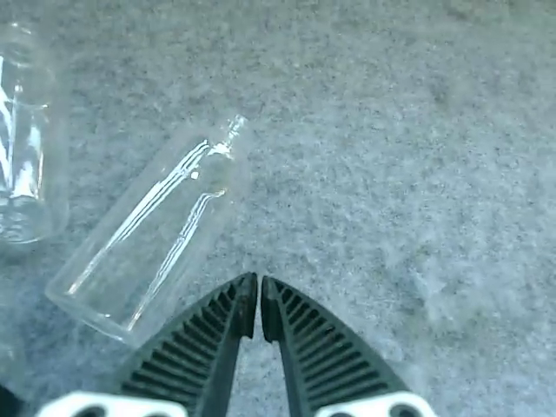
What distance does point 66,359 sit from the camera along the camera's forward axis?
153 mm

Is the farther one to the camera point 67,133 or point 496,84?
point 496,84

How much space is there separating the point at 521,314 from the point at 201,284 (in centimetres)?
15.8

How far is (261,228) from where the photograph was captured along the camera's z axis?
194 mm

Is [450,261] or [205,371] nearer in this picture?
[205,371]

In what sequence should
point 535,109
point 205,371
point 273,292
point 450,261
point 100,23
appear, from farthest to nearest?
point 535,109, point 100,23, point 450,261, point 273,292, point 205,371

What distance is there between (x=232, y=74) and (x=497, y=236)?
0.18 meters

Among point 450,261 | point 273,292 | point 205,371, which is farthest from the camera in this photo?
point 450,261

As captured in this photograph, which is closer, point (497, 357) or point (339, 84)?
point (497, 357)

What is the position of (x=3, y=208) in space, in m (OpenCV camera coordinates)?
(-0.128, 0.000, 0.177)

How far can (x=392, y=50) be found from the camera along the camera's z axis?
0.28 metres

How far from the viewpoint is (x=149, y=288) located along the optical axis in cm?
17.1

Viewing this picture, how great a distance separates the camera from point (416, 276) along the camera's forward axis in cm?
19.6

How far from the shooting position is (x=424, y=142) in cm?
24.4

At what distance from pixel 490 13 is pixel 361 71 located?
15.5 centimetres

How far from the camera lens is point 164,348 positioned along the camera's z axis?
3.62 inches

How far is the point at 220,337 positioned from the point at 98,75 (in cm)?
18.8

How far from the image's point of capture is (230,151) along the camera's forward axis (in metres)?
0.21

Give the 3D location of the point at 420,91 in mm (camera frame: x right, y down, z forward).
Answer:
(90, -79, 266)

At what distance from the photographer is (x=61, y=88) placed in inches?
8.46

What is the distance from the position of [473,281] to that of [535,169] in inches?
3.92

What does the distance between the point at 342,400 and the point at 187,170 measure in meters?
0.15

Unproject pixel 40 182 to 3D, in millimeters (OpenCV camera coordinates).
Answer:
(-117, -13, 186)
